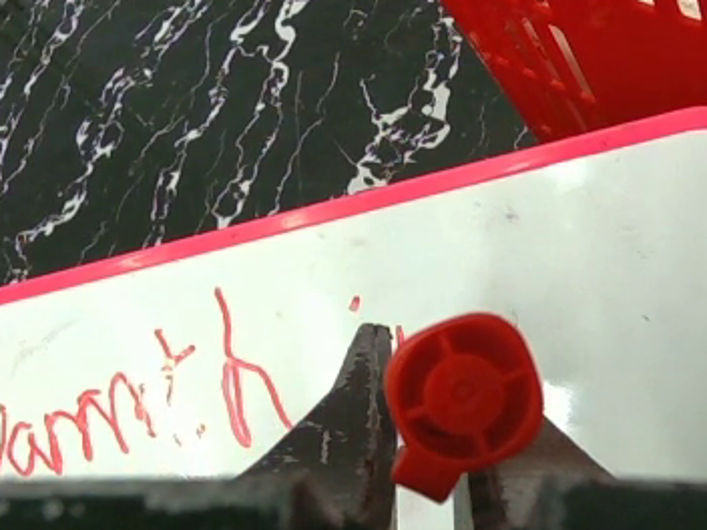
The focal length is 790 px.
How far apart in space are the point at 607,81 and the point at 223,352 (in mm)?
159

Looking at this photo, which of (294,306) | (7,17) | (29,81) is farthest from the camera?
(7,17)

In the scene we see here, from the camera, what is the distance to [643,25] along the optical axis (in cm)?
21.9

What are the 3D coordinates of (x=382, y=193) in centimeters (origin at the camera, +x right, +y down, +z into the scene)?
(0.9, -2.0, 22.3)

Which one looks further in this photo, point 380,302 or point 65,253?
point 65,253

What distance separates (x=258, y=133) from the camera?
556 mm

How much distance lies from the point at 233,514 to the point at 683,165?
0.584 feet

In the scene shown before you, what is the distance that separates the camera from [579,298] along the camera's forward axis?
20.3 cm

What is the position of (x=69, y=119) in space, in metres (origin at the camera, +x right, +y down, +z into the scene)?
(-0.230, -0.119, 0.669)

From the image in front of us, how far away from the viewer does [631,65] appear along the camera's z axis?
24.4 centimetres

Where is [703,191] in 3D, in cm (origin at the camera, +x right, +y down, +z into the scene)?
(8.8, -1.8, 18.8)

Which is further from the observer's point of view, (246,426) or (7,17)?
(7,17)

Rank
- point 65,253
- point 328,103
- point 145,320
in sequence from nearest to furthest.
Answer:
point 145,320, point 328,103, point 65,253

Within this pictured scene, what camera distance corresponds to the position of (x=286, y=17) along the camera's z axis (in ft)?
1.999

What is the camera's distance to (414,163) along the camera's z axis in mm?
477

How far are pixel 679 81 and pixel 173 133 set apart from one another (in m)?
0.435

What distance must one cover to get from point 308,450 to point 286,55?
0.525 meters

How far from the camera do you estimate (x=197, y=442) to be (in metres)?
0.257

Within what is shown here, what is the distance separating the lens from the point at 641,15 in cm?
21.5

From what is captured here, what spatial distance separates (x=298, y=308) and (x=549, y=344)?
75 mm

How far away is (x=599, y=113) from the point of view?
0.296m

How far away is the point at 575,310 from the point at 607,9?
0.093m

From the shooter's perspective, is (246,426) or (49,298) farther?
(49,298)
